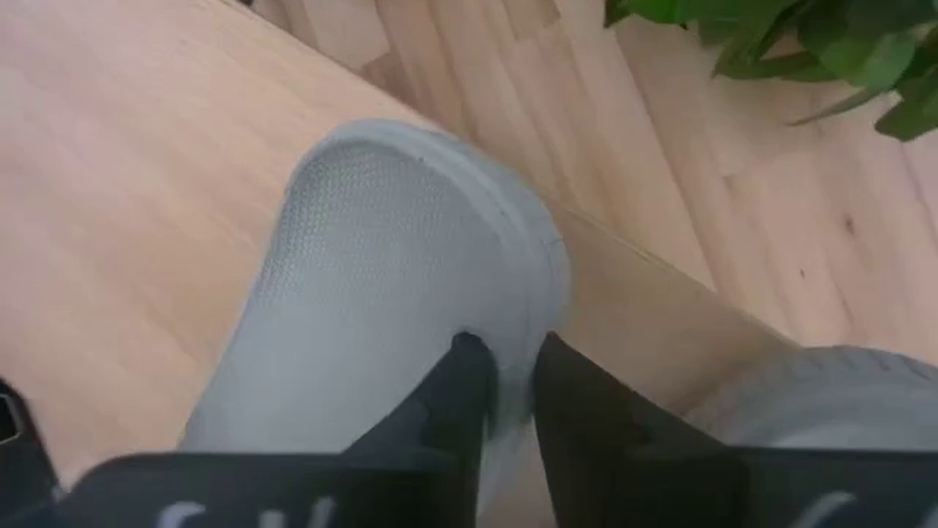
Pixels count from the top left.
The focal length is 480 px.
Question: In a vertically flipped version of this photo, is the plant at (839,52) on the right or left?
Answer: right

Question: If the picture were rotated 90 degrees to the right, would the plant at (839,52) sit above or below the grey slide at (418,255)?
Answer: below

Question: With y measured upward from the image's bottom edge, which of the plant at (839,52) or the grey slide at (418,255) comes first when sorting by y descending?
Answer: the plant

